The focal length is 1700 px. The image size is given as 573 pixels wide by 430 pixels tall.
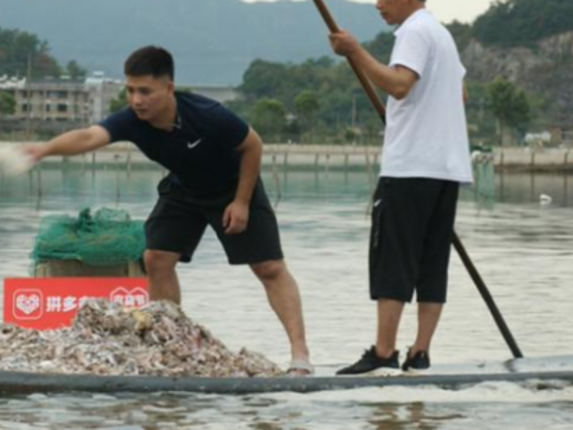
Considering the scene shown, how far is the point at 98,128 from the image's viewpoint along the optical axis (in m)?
8.63

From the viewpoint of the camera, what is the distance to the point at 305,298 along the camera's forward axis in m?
16.3

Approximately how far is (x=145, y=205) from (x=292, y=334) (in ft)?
130

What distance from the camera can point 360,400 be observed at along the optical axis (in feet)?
28.1

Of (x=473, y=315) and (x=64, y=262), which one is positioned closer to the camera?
(x=64, y=262)

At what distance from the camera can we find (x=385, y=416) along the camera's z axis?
27.5 ft

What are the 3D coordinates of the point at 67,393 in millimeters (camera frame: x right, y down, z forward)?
(-1133, 920, 8806)

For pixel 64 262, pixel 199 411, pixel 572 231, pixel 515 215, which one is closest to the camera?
pixel 199 411

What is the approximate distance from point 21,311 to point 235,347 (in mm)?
2104

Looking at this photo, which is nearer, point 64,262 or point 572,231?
point 64,262

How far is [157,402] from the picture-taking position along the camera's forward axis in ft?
28.2

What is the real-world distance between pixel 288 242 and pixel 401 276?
1794 cm

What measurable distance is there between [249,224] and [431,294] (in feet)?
3.38

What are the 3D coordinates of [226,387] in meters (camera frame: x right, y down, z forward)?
(-0.31, 0.87, 8.68)

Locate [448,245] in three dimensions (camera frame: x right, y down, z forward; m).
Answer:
(0.85, 0.16, 9.05)

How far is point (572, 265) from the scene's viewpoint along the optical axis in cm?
2112

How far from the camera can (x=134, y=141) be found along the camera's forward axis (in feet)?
29.9

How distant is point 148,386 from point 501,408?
177 cm

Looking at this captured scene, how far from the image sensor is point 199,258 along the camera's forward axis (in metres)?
22.8

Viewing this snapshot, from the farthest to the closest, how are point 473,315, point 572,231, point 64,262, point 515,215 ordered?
point 515,215
point 572,231
point 473,315
point 64,262

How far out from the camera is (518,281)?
1839cm

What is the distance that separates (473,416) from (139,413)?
162 cm

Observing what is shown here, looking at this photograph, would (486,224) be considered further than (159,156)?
Yes
